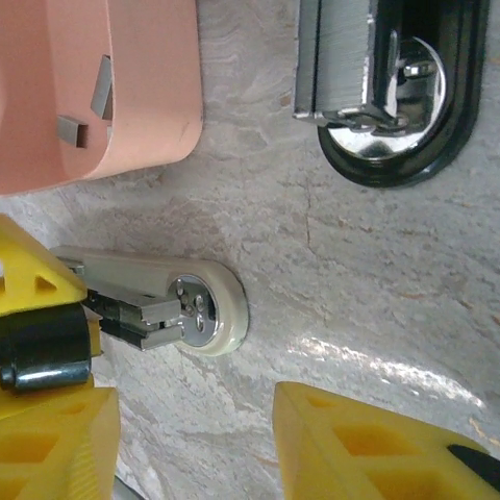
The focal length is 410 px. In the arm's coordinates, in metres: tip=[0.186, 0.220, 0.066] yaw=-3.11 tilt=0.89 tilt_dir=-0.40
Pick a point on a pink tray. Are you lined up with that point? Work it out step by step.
Pink tray: pixel (36, 51)
Going straight down, the gripper lands at: (321, 348)
Gap right in the image ≈ -0.165 m
Gap up in the image ≈ 0.133 m
Image right, in the arm's axes = (cos(yaw), sin(yaw)) = (cos(-3.11), sin(-3.11)) = (-1.000, -0.032)
Image up, in the arm's axes = (-sin(yaw), cos(yaw)) = (0.032, -1.000)
Move = gap right × image right + gap up × image up = -0.165 × (-1.000, -0.032) + 0.133 × (0.032, -1.000) = (0.169, -0.128) m
Target = tip + move = (0.186, 0.220) + (0.169, -0.128) = (0.355, 0.092) m
Length of the move = √(0.169² + (-0.128)²) = 0.212 m
Lined up (within 0.02 m)? 0.212 ≥ 0.02, so no
